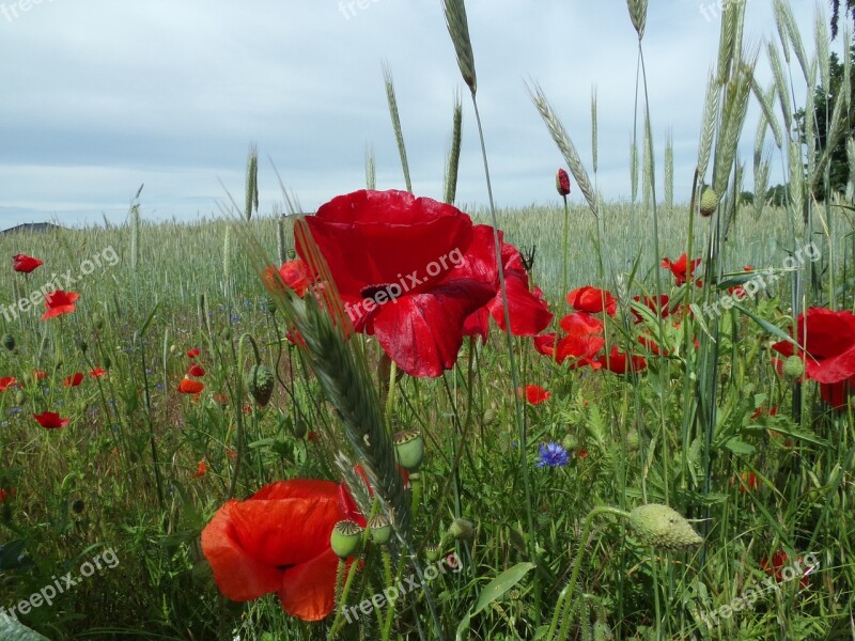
In the comparison of the green seed pod at [664, 528] and the red flower cluster at [417, 276], the larger is the red flower cluster.
From the image, the width of the green seed pod at [664, 528] is estimated at 1.2 centimetres.
The z-distance from the camera to the red flower cluster at [417, 276] is 31.1 centimetres.
As the crow flies, the green seed pod at [664, 528] to the green leaf at [501, 584] is 6.2 centimetres.
